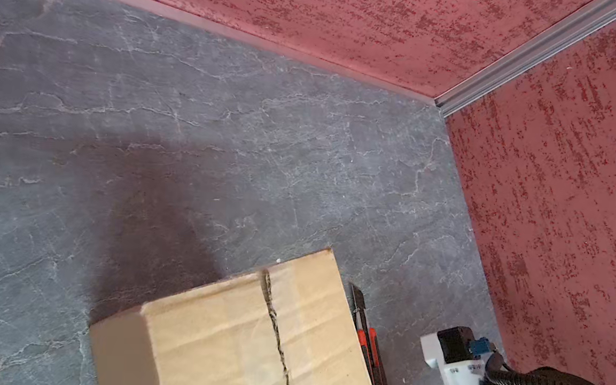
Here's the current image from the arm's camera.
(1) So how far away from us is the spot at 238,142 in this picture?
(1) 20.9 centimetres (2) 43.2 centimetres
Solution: 2
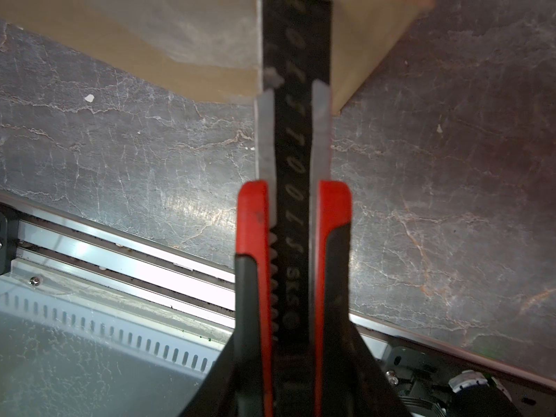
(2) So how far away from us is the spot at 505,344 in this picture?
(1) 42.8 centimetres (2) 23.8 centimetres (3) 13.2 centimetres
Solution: 2
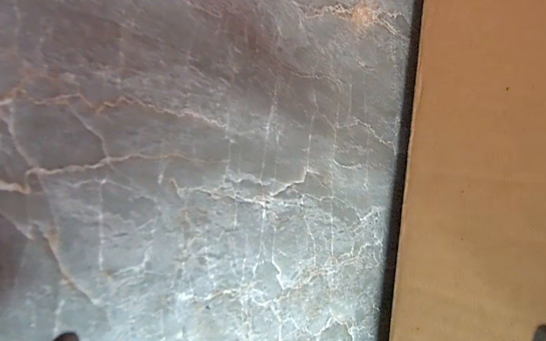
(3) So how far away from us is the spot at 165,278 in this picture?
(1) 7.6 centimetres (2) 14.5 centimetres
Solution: 2
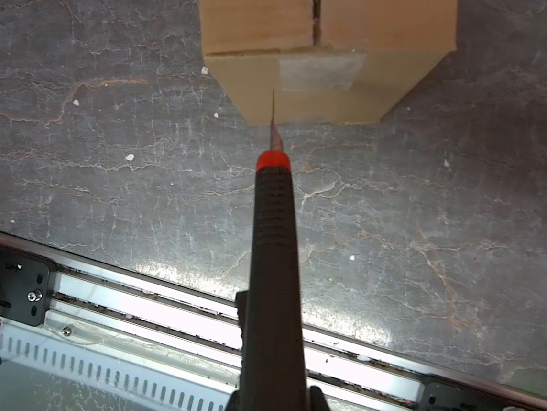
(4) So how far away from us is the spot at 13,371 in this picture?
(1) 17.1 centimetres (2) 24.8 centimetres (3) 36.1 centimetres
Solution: 3
